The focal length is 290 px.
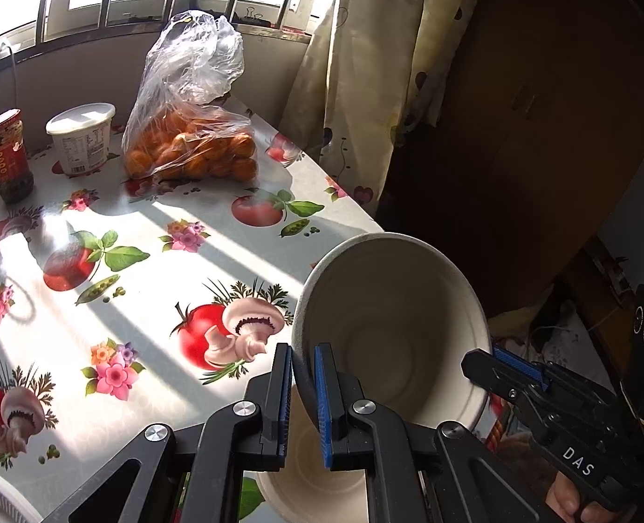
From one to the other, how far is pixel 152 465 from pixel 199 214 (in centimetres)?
32.2

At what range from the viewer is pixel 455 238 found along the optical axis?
93.7cm

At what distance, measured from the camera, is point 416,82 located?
2.403 ft

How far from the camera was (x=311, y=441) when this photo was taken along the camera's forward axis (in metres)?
0.190

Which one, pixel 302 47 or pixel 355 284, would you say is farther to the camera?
pixel 302 47

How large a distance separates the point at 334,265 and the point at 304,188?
0.307 meters

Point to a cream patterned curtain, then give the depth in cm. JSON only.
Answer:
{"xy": [363, 83], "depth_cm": 48.3}

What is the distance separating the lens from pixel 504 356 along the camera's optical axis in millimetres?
151

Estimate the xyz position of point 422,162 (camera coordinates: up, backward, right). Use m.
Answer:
(0.355, -0.942, 0.364)

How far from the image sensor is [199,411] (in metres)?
0.187

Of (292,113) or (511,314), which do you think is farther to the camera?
(511,314)

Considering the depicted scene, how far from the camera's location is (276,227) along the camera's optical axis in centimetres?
35.8

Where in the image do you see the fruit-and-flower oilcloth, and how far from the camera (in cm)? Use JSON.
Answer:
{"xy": [69, 321], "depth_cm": 18.4}

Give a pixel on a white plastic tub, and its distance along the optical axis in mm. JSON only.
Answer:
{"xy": [82, 138], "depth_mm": 271}

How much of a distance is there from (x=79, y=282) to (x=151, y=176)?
0.687 ft

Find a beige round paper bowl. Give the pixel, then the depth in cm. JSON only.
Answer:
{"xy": [395, 335], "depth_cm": 18.4}

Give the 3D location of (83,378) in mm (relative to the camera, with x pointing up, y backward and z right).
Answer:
(-95, -160, -196)

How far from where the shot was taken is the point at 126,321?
0.211 metres

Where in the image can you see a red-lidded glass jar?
(9, 155)

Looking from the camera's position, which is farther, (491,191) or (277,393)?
(491,191)

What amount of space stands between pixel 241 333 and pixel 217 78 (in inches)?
10.62

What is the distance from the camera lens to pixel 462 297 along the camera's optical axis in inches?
6.71
